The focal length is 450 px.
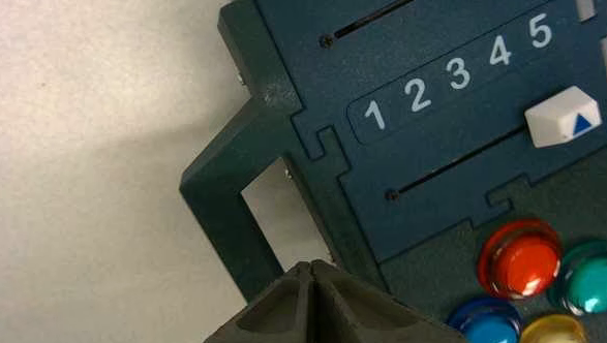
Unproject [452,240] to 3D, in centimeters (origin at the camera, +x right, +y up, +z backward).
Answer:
(5.3, -2.5, -16.1)

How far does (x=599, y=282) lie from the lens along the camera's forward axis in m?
0.169

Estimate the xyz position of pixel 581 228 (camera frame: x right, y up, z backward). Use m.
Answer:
(0.104, -0.022, -0.172)

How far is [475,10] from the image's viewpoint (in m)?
0.142

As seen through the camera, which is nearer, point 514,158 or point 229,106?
point 514,158

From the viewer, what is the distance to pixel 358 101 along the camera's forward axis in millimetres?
141

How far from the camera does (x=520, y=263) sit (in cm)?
15.9

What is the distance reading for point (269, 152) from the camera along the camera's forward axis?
14.0 centimetres

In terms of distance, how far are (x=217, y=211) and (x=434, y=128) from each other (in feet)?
0.246

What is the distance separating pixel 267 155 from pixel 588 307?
13.5cm

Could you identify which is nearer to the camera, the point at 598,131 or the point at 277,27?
the point at 277,27

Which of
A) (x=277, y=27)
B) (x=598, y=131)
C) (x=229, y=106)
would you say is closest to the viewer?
(x=277, y=27)

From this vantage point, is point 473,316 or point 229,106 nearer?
point 473,316

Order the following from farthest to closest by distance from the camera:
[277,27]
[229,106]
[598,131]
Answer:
[229,106]
[598,131]
[277,27]

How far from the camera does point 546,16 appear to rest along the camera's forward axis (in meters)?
0.147

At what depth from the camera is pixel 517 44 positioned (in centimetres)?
14.8

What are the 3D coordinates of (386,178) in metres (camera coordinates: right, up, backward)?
(0.027, -0.002, -0.149)

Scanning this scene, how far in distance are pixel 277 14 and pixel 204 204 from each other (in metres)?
0.061

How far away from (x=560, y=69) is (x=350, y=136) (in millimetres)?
74

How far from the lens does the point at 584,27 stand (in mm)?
151

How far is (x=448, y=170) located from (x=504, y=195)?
0.081 ft

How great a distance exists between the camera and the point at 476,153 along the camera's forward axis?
154 millimetres

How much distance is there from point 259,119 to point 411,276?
79 millimetres
